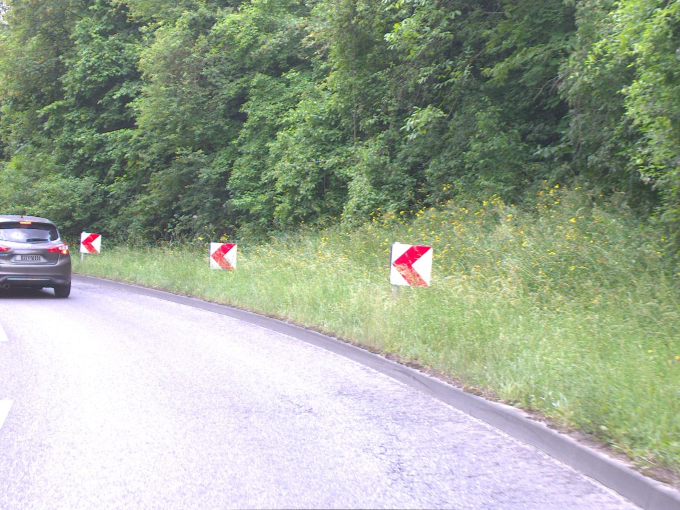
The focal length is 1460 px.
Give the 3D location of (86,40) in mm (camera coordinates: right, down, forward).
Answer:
(-7667, -6451, 44041)

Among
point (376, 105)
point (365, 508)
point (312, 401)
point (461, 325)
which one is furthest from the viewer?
point (376, 105)

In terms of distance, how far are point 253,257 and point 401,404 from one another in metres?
15.9

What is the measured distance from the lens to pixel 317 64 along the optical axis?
32.3m

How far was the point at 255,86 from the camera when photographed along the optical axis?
3240 cm

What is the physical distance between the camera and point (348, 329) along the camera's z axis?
1774cm

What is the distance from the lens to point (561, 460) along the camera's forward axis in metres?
9.52

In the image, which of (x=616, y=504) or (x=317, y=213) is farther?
(x=317, y=213)

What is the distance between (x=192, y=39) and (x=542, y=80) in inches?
542

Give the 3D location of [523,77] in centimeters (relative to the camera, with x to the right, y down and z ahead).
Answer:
(303, -292, 2411)

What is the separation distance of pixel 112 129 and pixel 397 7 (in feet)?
63.0

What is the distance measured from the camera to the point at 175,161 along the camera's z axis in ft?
128

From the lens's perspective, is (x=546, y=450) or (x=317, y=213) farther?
(x=317, y=213)

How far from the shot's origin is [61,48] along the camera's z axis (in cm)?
4413

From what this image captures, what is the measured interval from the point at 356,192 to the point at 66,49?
18253 millimetres

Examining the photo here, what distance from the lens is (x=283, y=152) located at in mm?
31120

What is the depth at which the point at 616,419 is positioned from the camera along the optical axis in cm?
929

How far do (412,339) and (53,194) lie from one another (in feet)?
93.0

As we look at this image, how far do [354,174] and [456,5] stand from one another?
5774 millimetres

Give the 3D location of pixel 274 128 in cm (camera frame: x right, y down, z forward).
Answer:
(-144, -275, 3192)

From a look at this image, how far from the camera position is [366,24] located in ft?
90.8

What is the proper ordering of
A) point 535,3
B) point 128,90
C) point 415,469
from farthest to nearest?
1. point 128,90
2. point 535,3
3. point 415,469

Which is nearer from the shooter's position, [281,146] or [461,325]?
[461,325]
